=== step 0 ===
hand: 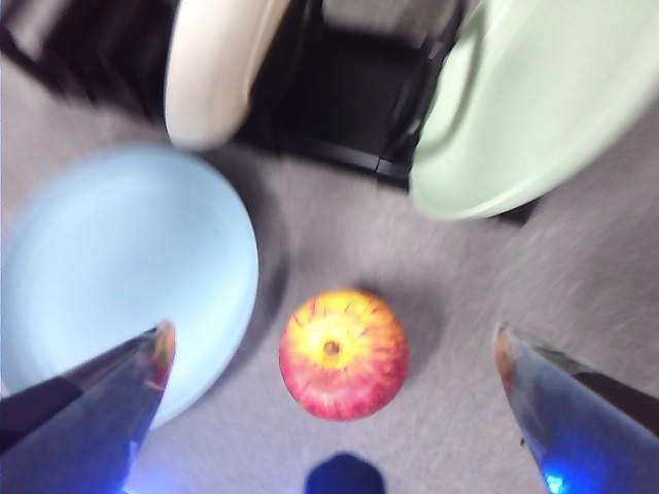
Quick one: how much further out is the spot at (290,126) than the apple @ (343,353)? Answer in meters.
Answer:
approximately 0.102 m
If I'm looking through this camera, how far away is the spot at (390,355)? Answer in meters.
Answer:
approximately 0.233 m
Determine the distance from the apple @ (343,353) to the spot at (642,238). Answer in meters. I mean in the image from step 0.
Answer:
approximately 0.199 m
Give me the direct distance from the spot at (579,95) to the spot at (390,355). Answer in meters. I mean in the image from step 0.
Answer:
approximately 0.143 m
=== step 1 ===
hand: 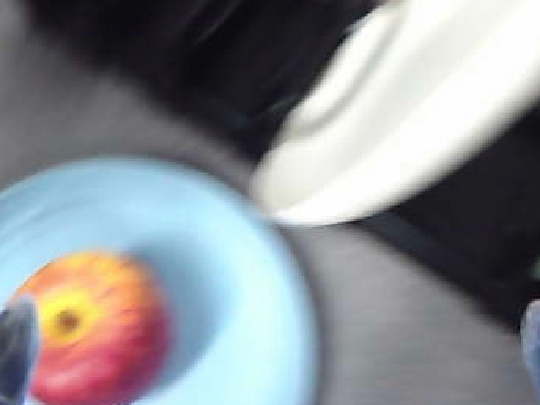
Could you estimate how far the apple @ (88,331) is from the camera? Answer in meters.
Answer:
approximately 0.288 m
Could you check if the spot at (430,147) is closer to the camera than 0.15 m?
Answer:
no
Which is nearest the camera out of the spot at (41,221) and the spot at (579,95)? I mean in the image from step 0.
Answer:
the spot at (579,95)
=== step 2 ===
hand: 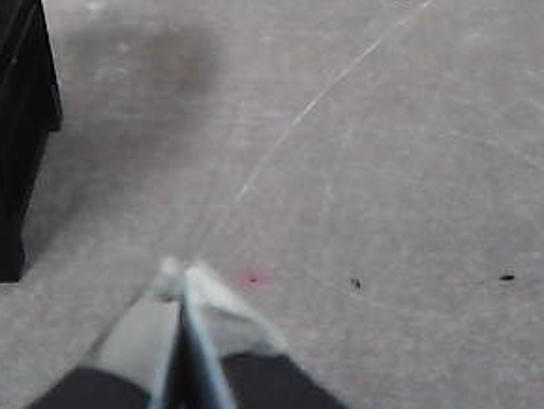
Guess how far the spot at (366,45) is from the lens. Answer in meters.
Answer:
approximately 0.449 m
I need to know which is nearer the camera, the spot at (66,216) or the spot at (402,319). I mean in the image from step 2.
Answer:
the spot at (402,319)
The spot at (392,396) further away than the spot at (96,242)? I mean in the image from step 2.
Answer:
no
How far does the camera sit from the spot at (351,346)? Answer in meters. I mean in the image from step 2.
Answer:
approximately 0.287 m
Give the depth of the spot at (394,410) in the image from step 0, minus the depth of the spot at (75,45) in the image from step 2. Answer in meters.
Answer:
-0.176 m
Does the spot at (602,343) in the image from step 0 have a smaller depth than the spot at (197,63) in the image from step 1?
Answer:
yes
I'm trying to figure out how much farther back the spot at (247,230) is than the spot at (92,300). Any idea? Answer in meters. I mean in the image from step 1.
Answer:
approximately 0.068 m
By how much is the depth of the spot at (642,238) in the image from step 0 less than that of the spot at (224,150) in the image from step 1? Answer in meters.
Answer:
0.105 m
